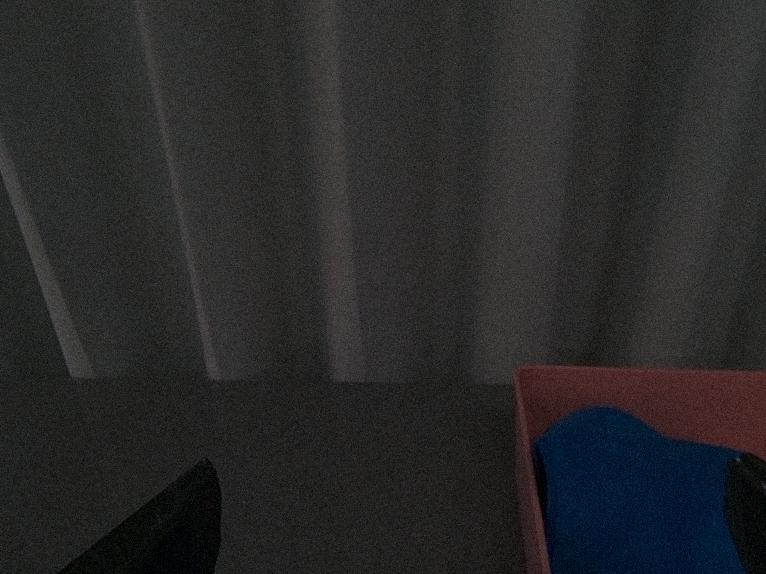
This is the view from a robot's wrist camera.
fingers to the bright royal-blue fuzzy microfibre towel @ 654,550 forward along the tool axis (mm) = 173
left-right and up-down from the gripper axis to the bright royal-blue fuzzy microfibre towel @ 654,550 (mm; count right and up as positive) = (+137, -221)
